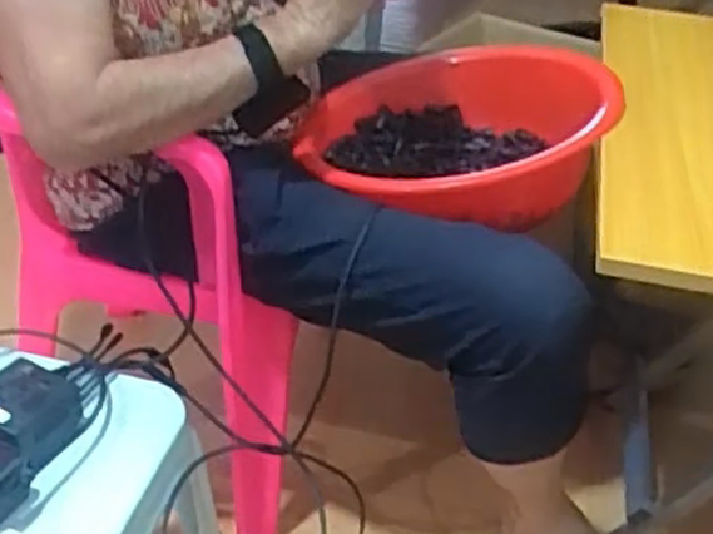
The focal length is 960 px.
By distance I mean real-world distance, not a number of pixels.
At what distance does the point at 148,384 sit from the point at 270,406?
150mm

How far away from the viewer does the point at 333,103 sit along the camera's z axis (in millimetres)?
1140

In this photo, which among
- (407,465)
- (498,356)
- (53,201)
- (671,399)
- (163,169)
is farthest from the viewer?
(671,399)

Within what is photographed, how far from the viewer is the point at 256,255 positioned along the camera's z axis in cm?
89.3

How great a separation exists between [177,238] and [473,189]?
0.941 feet

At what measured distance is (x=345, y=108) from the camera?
1.157 metres

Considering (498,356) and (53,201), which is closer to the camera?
(498,356)

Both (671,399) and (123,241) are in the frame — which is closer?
(123,241)

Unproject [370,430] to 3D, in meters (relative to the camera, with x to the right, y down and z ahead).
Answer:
(0.018, 0.212, 1.245)

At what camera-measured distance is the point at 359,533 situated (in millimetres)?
1146

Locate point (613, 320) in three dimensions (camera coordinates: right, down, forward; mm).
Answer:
(355, 74, 1344)

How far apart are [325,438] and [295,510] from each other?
0.358ft

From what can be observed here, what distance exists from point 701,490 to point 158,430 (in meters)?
0.598

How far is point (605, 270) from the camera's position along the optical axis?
2.426 feet

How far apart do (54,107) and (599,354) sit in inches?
31.97

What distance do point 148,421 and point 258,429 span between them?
115 millimetres

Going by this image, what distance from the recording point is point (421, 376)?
3.896ft

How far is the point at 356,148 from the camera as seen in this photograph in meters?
1.076

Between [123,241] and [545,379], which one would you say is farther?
[123,241]

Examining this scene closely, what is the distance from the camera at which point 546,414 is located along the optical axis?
84.0 centimetres

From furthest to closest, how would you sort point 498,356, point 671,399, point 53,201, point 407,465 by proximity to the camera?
point 671,399
point 407,465
point 53,201
point 498,356

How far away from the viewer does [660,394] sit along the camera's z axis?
138.5 cm

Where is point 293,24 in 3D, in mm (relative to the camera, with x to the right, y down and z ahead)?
(-57, -219, 875)
